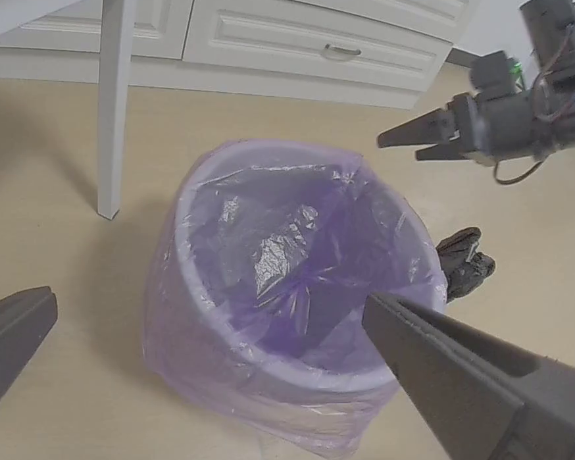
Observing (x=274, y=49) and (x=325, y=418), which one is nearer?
(x=325, y=418)

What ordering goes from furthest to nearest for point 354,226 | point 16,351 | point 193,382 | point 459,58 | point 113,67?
point 459,58 → point 354,226 → point 113,67 → point 193,382 → point 16,351

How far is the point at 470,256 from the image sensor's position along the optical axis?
477 millimetres

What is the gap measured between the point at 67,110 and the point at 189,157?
0.272 metres

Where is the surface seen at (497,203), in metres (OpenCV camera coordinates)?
(0.593, -0.043, 0.928)

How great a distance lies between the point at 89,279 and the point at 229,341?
0.302 metres

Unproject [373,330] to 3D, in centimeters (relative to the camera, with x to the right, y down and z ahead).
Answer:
(2.6, 3.0, 10.5)

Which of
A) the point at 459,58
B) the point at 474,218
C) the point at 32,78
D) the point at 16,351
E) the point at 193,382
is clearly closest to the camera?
the point at 16,351

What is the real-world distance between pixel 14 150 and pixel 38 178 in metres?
0.086

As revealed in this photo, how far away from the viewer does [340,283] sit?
0.360 m

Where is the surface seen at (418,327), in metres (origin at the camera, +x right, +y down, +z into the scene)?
(0.031, 0.024, 0.083)

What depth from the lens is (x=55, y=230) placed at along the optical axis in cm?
42.0

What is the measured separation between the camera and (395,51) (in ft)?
2.785

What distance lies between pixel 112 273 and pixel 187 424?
21.2 cm

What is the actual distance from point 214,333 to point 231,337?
0.034 feet

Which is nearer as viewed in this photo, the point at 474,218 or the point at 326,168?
the point at 326,168

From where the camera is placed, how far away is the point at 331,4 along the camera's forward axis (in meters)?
0.661

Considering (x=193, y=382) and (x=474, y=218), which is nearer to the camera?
(x=193, y=382)

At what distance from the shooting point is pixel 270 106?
2.664 feet

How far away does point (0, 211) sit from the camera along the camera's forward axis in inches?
15.35

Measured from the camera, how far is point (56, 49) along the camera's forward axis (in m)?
0.511

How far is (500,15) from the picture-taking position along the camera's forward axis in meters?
1.607

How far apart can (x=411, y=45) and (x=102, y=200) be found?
878 millimetres
